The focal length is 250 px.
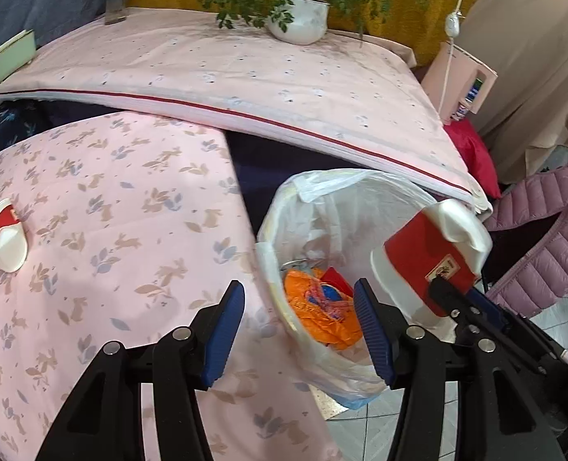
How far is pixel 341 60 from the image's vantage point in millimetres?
522

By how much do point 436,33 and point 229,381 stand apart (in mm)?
983

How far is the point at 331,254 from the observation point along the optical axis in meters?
0.433

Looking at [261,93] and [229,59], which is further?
[229,59]

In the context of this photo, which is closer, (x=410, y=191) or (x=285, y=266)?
(x=410, y=191)

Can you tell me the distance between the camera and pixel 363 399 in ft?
0.713

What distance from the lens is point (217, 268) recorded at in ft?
0.719

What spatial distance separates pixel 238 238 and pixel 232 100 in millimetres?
194

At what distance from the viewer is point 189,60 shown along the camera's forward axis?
0.374 metres

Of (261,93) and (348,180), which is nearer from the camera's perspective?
(348,180)

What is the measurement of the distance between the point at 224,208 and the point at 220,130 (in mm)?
145

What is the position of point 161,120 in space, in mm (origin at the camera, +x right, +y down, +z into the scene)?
(-184, -160, 319)

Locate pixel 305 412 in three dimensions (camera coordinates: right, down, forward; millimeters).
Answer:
(15, 146, 165)

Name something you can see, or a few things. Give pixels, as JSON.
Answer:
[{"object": "crumpled orange wrapper", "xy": [324, 315]}]

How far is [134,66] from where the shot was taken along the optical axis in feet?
1.068

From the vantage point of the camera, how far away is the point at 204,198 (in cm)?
25.7

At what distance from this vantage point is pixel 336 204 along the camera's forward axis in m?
0.333

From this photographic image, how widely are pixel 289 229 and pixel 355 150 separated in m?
0.140
